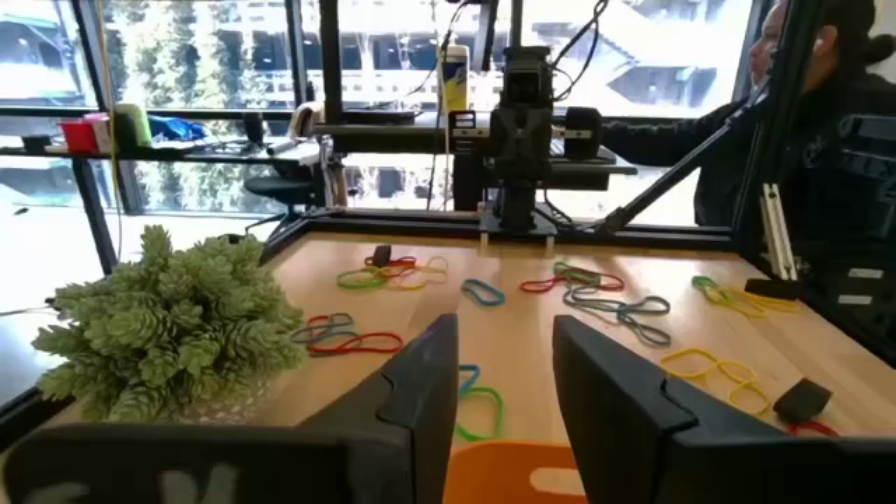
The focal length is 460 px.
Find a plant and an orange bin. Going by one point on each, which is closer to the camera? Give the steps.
Plant: pixel (175, 336), depth ≈ 26.3 cm
Orange bin: pixel (493, 466), depth ≈ 22.2 cm
Compare the depths: 22.2 < 26.3
Closer to the camera: orange bin
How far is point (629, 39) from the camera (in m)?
2.566
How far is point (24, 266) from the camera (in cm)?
266.7
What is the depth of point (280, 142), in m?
2.178
